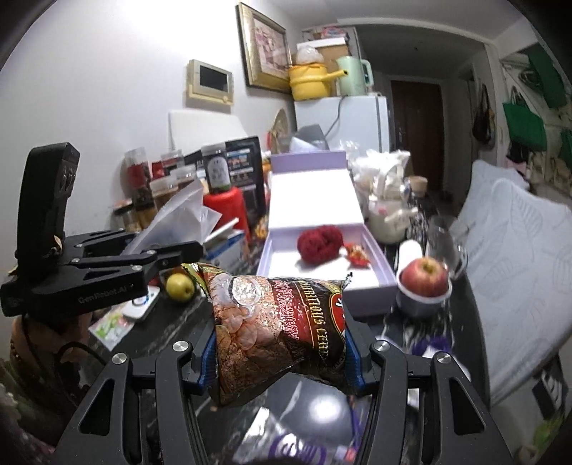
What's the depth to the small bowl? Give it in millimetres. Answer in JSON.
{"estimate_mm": 259}

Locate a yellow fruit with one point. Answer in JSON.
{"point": [181, 286]}

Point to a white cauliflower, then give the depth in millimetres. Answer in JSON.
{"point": null, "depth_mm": null}

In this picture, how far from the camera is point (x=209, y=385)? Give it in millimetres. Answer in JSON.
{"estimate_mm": 71}

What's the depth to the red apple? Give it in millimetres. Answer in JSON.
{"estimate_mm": 260}

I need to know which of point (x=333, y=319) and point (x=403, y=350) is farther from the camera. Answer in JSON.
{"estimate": "point (x=403, y=350)"}

